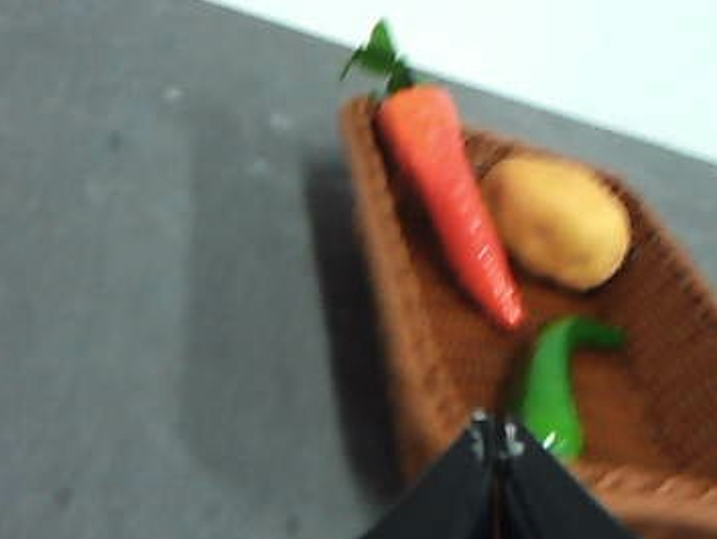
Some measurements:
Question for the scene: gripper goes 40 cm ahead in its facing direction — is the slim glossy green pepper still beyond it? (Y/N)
N.
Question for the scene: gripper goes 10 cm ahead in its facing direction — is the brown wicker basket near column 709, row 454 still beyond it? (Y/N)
Y.
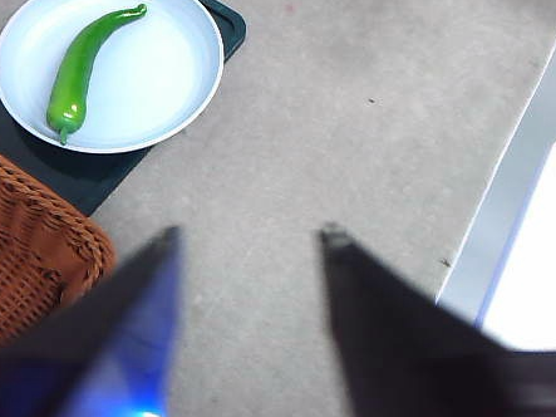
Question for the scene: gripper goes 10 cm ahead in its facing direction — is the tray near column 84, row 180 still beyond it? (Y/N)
Y.
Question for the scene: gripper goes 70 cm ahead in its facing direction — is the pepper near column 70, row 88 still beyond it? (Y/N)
N.
